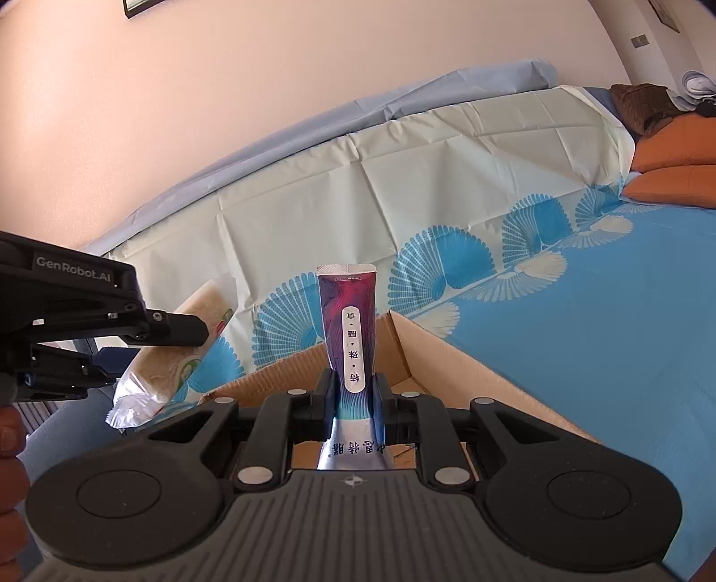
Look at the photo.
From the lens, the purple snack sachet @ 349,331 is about 12.0 centimeters away.
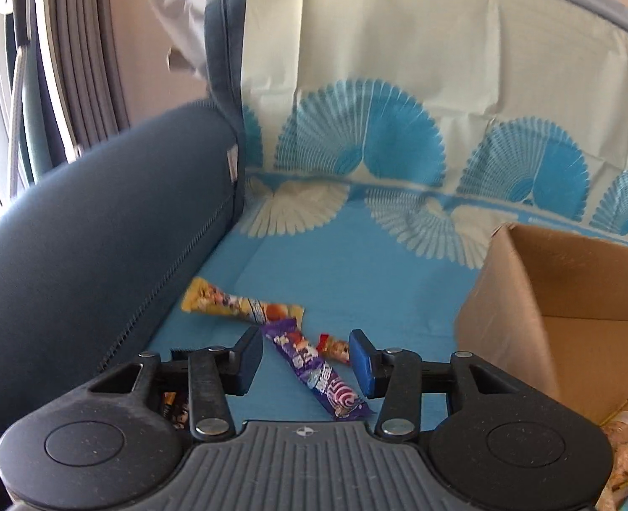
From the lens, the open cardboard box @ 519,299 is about 16.6 centimeters away.
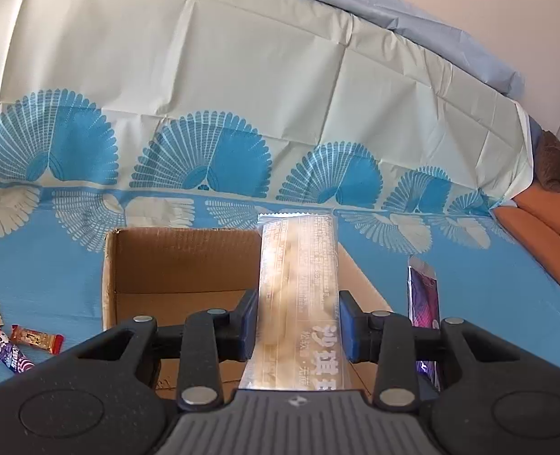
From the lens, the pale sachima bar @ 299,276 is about 14.5 centimeters away.
